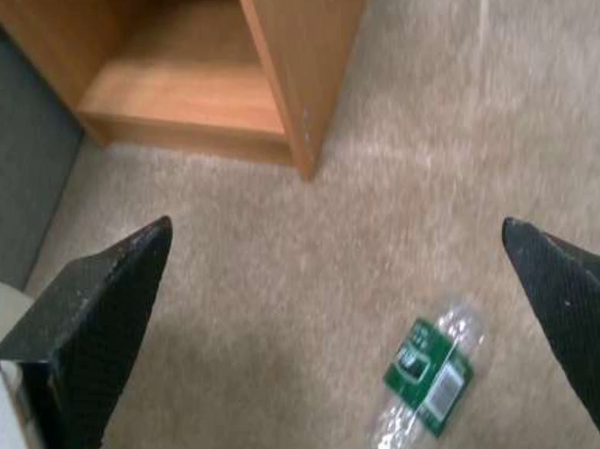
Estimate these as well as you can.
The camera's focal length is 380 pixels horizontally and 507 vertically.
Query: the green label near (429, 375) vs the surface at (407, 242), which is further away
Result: surface at (407, 242)
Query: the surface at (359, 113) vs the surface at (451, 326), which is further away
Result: surface at (359, 113)
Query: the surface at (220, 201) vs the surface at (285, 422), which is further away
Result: surface at (220, 201)
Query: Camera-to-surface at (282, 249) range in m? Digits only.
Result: 0.455
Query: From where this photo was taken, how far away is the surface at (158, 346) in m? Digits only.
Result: 0.447
